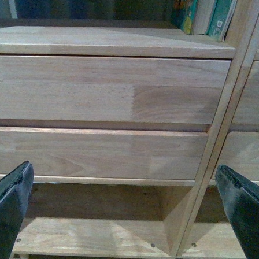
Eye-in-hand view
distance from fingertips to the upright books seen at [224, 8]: 0.428 metres.
